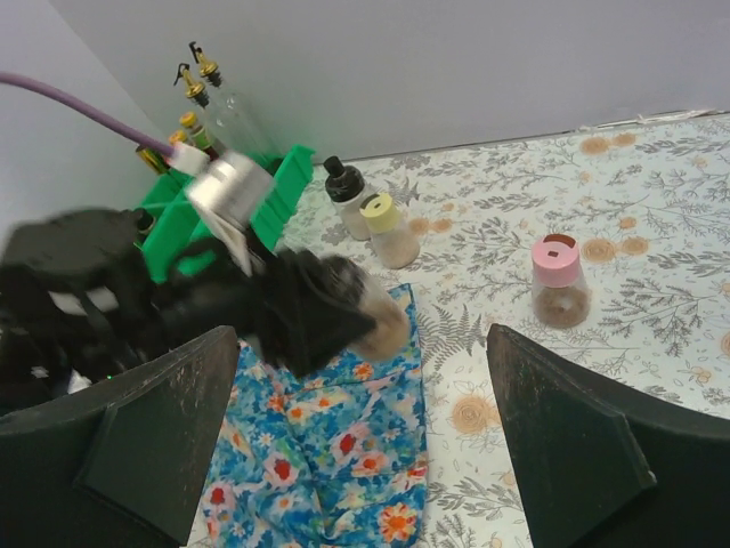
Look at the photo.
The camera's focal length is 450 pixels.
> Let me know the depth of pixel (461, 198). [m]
Its depth is about 0.711 m.
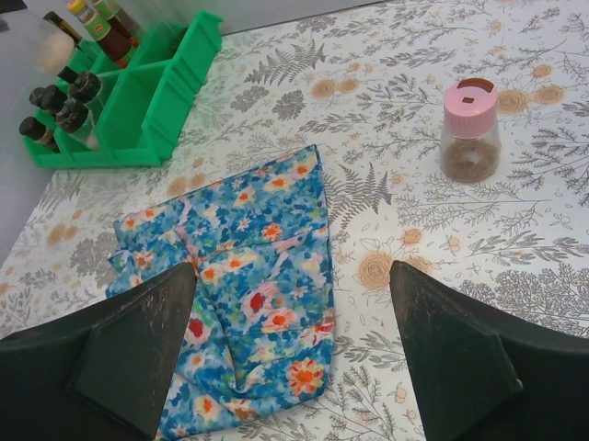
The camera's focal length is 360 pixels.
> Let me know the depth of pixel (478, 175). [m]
Its depth is about 0.399 m.
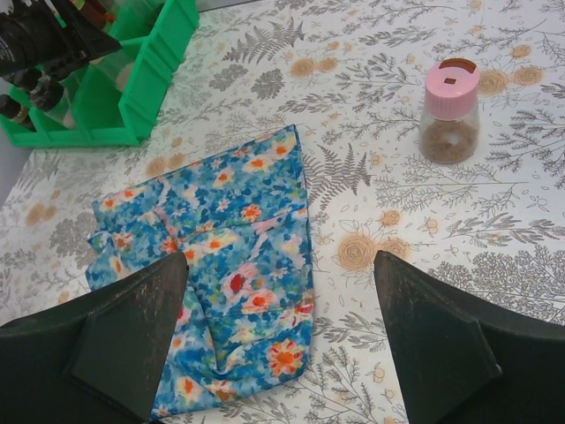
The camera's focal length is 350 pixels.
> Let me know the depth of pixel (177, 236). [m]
Its depth is about 0.484 m.
